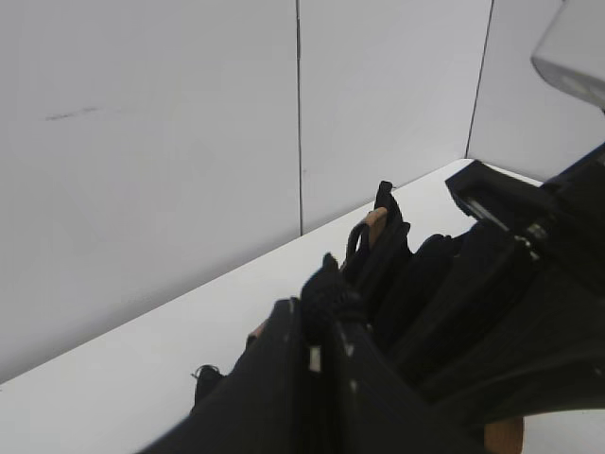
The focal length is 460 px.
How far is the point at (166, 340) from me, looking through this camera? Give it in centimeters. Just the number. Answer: 47.2
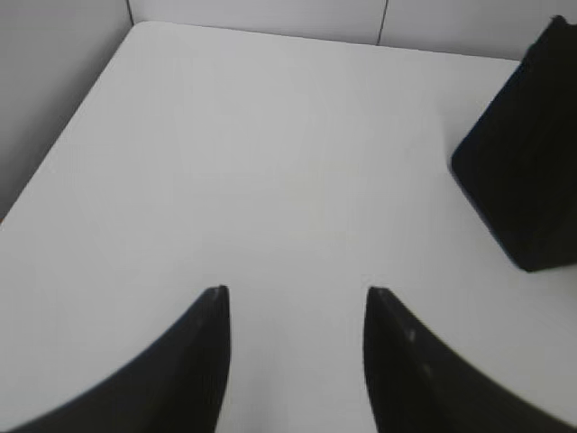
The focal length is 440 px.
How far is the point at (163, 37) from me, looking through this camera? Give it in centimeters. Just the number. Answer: 65.9
